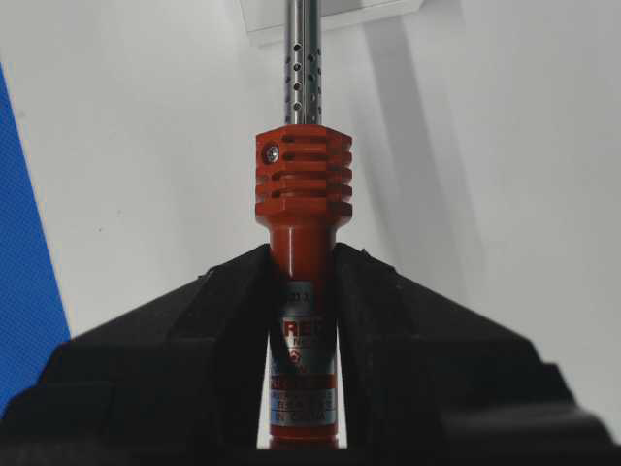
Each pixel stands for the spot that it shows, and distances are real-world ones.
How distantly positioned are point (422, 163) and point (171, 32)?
0.094 metres

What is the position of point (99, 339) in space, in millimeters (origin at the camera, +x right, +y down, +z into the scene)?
(-29, 14, 90)

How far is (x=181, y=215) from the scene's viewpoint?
0.699 ft

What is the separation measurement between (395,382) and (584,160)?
0.510ft

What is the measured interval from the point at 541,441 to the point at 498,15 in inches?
6.65

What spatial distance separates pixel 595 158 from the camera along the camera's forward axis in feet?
0.668

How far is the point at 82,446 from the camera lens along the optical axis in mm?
67

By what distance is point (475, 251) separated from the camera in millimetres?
208

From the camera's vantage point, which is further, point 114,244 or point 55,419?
point 114,244

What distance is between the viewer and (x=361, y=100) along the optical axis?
0.206 m

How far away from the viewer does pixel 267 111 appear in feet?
0.684

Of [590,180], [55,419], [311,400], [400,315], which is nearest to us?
[55,419]

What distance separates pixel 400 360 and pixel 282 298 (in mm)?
72

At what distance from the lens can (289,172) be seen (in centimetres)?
15.1

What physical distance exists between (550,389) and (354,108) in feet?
0.481

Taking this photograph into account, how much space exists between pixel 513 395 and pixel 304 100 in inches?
4.02

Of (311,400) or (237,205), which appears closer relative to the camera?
(311,400)

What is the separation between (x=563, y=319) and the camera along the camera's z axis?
20.9cm

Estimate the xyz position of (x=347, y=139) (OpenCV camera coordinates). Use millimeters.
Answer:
(10, -26, 158)

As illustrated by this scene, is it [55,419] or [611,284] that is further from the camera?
[611,284]

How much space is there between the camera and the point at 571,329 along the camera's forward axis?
0.685ft

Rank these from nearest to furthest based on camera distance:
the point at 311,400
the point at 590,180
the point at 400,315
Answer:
the point at 400,315, the point at 311,400, the point at 590,180

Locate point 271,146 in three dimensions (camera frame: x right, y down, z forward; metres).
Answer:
(-0.009, -0.024, 0.156)
